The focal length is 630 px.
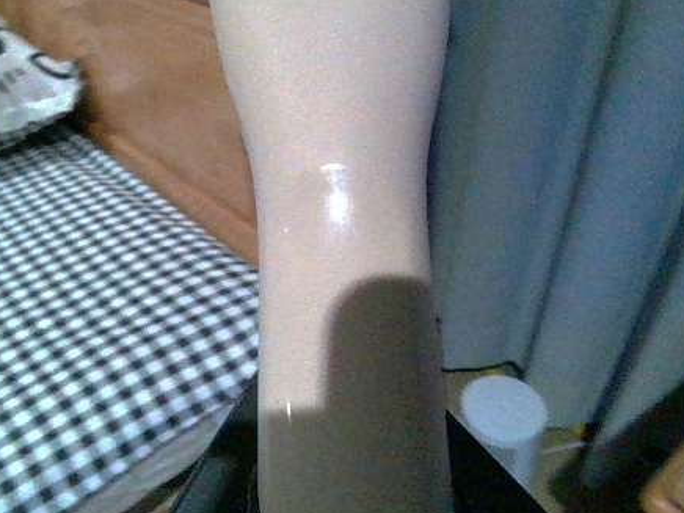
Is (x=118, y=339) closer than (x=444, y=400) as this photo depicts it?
No

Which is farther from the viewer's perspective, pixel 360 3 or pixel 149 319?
pixel 149 319

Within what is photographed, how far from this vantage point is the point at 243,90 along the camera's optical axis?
0.288ft

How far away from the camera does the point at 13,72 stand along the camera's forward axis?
80.1 centimetres

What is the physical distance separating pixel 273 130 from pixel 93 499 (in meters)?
0.435

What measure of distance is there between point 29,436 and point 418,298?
1.603ft

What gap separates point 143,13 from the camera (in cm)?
62.0

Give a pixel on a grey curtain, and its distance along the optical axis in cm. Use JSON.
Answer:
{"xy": [626, 104], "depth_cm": 68.1}

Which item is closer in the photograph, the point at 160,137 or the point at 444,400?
the point at 444,400

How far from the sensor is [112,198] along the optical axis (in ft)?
2.446

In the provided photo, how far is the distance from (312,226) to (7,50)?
0.904 metres

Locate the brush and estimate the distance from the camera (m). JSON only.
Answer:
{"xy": [327, 184], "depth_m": 0.079}

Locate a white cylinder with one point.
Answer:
[505, 419]

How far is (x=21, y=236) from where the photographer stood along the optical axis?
2.250ft

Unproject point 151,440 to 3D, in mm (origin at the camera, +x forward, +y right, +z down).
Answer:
(470, -147, 142)

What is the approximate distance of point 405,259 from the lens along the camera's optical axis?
0.256ft

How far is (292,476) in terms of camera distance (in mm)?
70

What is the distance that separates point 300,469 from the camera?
70mm

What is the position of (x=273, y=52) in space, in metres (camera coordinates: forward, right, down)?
(0.084, -0.009, -0.028)
